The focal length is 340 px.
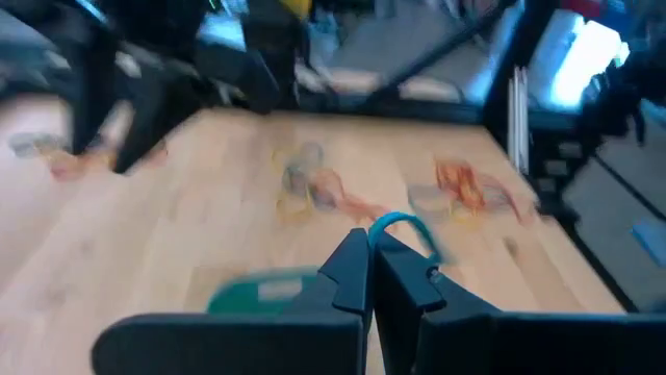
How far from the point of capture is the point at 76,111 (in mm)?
223

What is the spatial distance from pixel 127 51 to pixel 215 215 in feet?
0.575

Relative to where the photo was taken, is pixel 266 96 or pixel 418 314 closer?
pixel 418 314

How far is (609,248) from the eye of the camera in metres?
0.415

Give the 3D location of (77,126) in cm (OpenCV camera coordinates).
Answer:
(-17.4, -4.3, 22.5)

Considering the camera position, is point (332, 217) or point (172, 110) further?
point (332, 217)

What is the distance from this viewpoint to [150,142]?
0.741 ft

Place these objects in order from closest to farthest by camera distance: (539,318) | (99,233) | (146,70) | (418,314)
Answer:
(539,318) < (418,314) < (146,70) < (99,233)

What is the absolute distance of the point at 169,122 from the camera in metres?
0.232

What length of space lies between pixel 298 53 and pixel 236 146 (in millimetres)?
169

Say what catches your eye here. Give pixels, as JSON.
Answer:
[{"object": "blue-green band", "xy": [401, 225]}]

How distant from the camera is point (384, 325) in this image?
0.275ft

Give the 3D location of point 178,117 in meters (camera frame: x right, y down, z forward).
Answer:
(-0.111, -0.052, 0.237)

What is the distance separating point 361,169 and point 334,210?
91mm

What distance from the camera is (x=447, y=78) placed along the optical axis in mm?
578

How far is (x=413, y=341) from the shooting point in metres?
0.063

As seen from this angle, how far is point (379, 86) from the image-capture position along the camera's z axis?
0.538 metres

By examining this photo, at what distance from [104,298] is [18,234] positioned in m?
0.118
